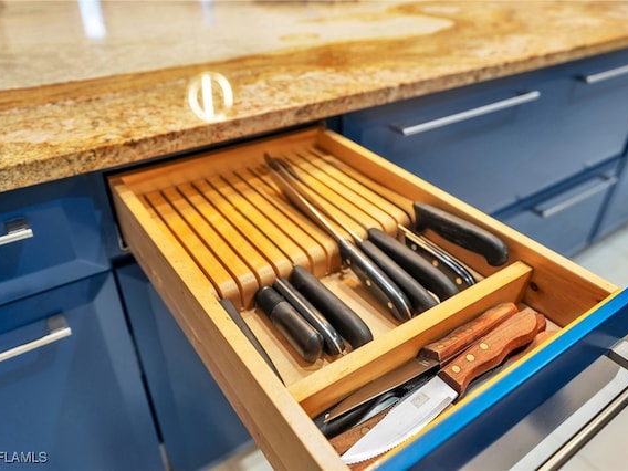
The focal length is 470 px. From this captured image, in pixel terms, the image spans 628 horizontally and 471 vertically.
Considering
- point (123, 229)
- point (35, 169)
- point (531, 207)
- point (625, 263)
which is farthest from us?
point (625, 263)

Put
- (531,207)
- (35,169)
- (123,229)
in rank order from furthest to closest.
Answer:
1. (531,207)
2. (123,229)
3. (35,169)

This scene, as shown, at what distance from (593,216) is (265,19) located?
113cm

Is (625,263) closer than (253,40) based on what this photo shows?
No

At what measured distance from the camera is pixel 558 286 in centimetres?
48

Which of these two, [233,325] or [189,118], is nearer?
[233,325]

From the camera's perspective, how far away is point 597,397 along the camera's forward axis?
109cm

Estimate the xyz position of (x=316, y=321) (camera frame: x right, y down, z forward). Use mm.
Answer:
(3, 84, 455)

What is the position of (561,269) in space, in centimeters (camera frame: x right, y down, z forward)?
(25, 3, 47)

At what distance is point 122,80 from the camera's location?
81cm

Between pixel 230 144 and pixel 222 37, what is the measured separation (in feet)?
1.61

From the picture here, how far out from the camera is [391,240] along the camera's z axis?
0.55 metres

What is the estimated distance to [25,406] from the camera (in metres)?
0.69

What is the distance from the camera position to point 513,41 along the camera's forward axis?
101cm

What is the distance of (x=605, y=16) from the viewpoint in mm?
1268

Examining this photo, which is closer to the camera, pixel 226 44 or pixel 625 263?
pixel 226 44

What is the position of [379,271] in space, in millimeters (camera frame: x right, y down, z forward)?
(72, 39, 508)

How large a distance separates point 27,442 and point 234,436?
1.15ft

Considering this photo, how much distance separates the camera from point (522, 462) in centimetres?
100

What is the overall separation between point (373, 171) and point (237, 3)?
1.08 meters

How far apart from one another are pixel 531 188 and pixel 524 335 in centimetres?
84

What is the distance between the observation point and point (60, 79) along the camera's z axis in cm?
81

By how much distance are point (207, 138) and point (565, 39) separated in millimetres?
867
